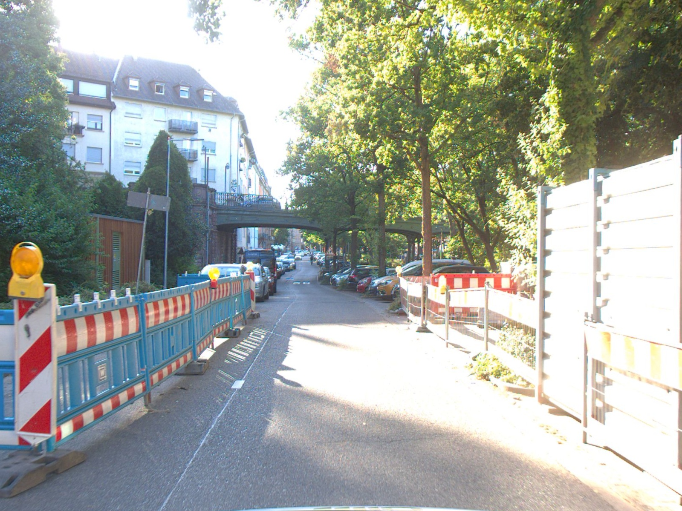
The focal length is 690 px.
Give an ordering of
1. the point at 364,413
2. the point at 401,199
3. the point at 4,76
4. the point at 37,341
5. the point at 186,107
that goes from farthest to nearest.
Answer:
the point at 186,107 → the point at 401,199 → the point at 4,76 → the point at 364,413 → the point at 37,341

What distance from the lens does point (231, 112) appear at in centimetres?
7680

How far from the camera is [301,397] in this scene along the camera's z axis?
294 inches

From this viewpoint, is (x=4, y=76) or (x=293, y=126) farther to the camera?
(x=293, y=126)

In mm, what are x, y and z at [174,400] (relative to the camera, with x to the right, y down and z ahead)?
(-1761, 1456, 7254)

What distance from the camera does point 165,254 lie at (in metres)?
33.3

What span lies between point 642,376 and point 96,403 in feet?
14.1

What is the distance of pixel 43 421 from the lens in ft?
15.9

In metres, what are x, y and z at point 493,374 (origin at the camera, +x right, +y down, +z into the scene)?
(1.93, 1.45, 8.77)

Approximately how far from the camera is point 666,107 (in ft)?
76.1

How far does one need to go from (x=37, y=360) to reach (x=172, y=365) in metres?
3.39

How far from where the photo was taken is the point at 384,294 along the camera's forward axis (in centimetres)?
2850

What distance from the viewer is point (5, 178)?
18.0 meters

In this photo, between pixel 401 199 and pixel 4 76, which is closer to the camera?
pixel 4 76

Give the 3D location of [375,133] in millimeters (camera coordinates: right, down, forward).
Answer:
(1129, -3812, 22510)

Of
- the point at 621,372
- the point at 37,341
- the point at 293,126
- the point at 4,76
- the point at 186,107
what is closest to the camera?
the point at 37,341

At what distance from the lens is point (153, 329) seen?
7333mm

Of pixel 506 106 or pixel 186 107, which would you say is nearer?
pixel 506 106

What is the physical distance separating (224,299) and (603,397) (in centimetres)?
829

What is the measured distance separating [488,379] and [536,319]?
4.28 ft

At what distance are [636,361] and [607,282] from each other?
0.91 m

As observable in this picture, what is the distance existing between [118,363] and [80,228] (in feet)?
53.5

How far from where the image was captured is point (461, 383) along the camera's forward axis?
28.1 feet
